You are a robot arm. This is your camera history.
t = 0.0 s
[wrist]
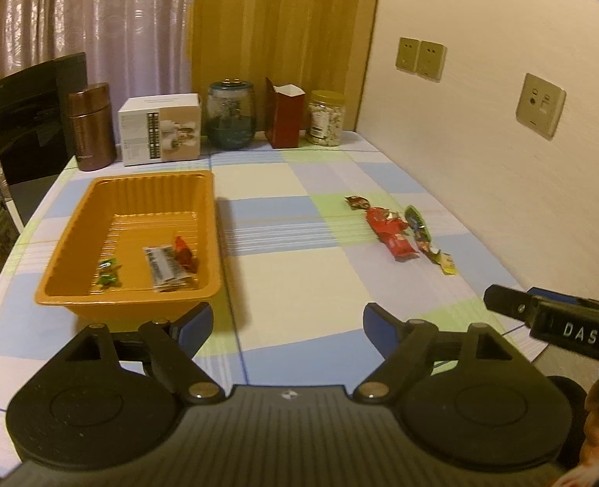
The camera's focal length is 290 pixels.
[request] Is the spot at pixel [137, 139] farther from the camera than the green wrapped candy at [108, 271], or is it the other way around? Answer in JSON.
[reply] {"value": "spot at pixel [137, 139]"}
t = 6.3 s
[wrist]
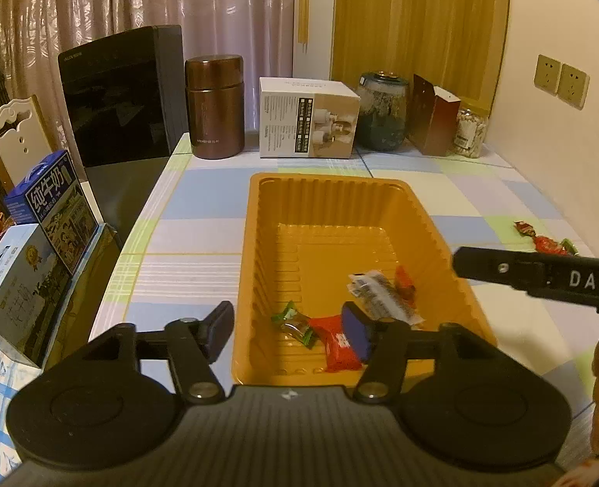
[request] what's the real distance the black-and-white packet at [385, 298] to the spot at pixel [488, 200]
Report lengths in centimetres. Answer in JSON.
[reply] {"value_cm": 37.5}
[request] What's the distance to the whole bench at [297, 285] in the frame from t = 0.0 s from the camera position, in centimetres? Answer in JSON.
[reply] {"value_cm": 36.4}
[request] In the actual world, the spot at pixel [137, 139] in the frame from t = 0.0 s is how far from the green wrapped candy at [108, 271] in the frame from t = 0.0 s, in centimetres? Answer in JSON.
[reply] {"value_cm": 35.1}
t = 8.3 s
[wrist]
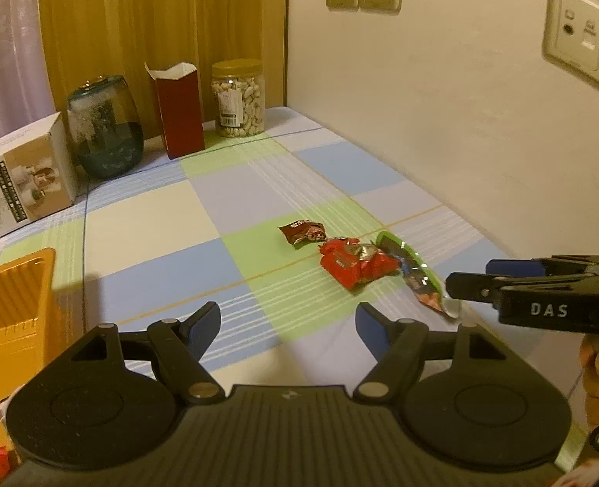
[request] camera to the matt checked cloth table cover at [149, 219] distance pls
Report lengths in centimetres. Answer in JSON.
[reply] {"value_cm": 33.5}
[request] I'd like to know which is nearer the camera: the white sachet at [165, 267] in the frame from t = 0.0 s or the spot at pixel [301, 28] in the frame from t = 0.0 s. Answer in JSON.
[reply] {"value": "white sachet at [165, 267] in the frame from t = 0.0 s"}
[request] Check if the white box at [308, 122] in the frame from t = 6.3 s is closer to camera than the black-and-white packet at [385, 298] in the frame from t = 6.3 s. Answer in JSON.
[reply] {"value": false}
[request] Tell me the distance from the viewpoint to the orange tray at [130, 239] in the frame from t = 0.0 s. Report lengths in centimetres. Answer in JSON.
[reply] {"value_cm": 38.7}
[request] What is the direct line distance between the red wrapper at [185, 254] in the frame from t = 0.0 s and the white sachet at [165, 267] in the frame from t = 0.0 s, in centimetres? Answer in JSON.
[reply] {"value_cm": 3.1}
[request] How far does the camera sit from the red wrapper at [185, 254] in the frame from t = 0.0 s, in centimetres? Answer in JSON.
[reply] {"value_cm": 34.3}
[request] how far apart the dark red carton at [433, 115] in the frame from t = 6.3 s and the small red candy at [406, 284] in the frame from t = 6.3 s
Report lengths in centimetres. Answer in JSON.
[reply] {"value_cm": 43.3}
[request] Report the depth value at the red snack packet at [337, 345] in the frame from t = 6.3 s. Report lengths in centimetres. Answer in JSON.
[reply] {"value_cm": 22.9}
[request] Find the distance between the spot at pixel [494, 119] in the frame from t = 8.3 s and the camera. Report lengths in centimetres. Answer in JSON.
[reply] {"value_cm": 26.3}
